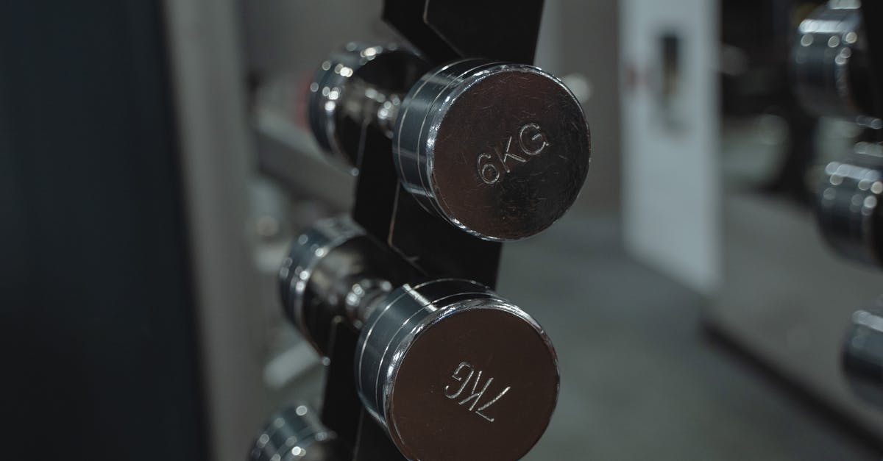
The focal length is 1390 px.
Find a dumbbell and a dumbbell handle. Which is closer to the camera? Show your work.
Dumbbell: pixel (459, 134), depth ≈ 66.3 cm
Dumbbell handle: pixel (371, 104), depth ≈ 83.3 cm
Compare the depths: 66.3 < 83.3
Closer to the camera: dumbbell
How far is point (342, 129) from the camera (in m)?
0.889
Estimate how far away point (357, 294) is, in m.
0.834
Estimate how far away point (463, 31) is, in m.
0.719
